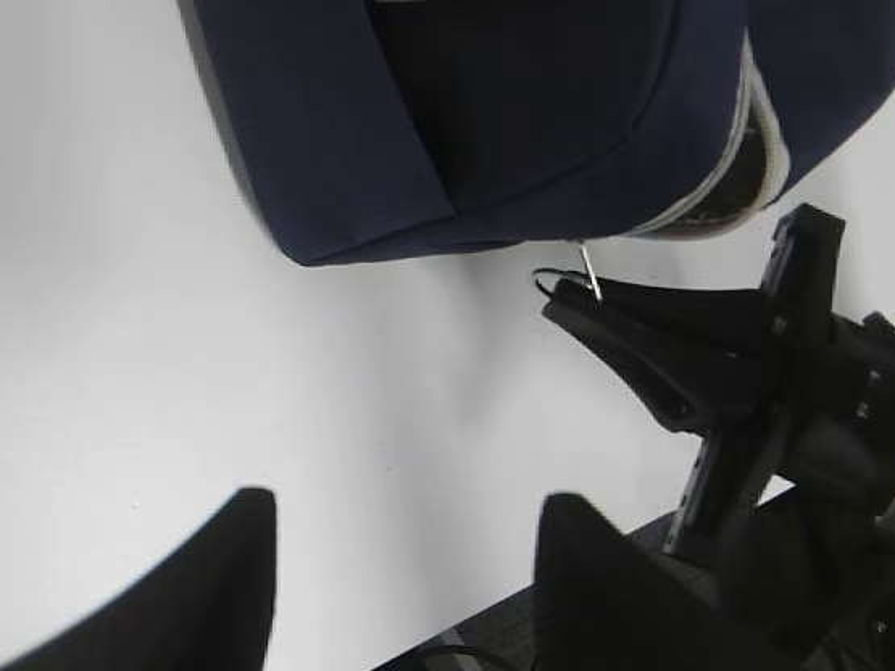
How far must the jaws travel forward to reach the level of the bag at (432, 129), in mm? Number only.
140

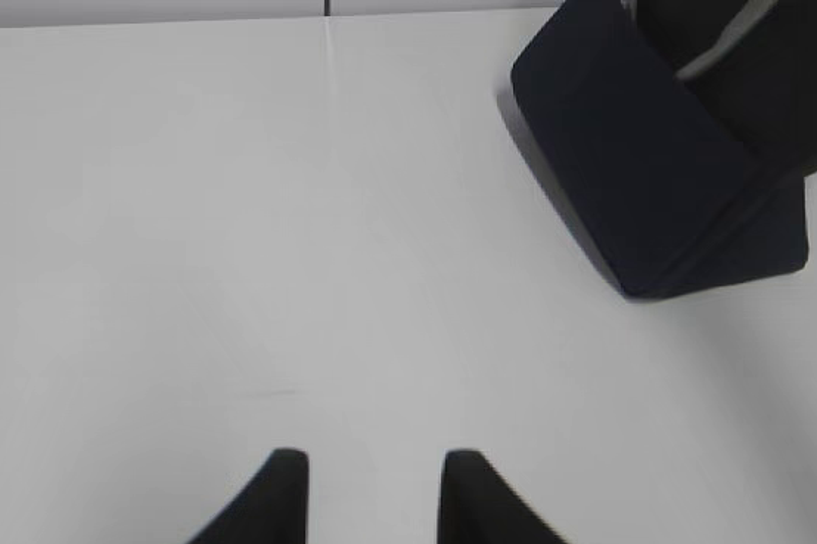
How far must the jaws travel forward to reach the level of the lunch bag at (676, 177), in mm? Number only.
341

